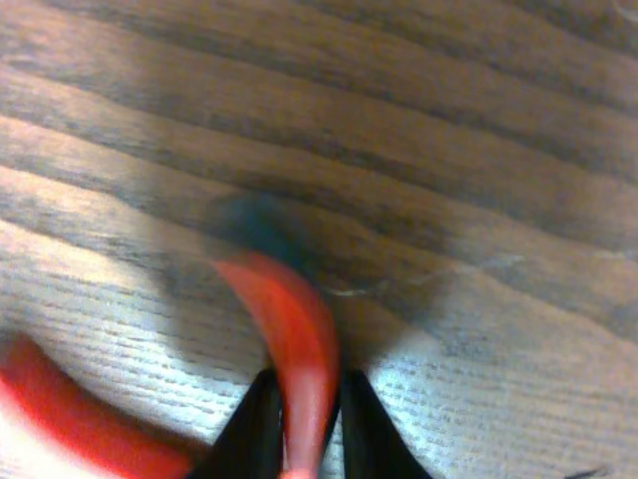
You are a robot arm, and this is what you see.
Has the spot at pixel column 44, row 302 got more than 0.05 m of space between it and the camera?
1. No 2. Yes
2
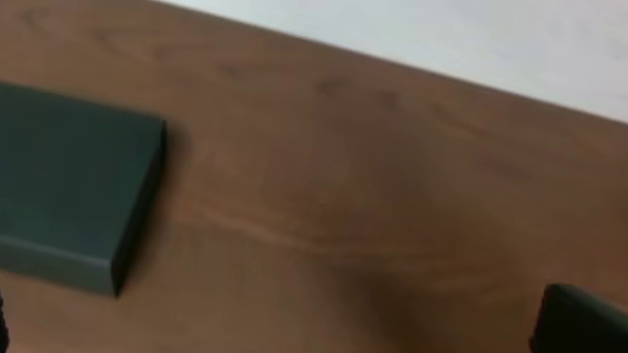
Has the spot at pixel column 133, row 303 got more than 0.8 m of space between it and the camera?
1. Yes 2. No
2
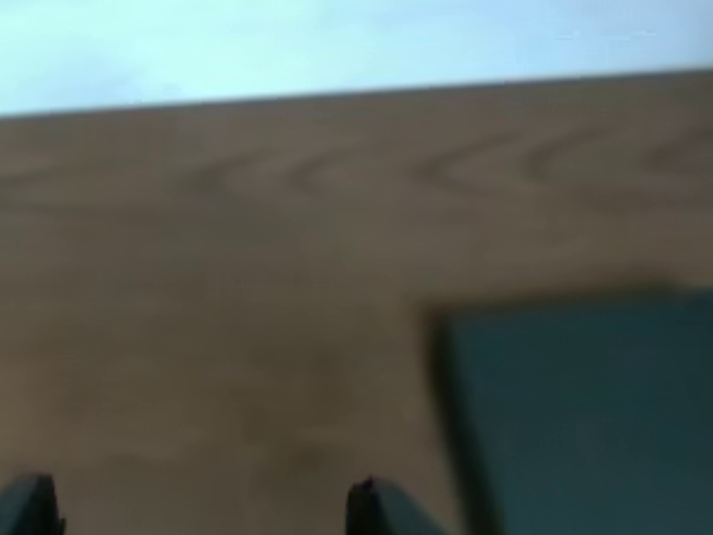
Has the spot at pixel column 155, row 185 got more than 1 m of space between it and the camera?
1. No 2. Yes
1
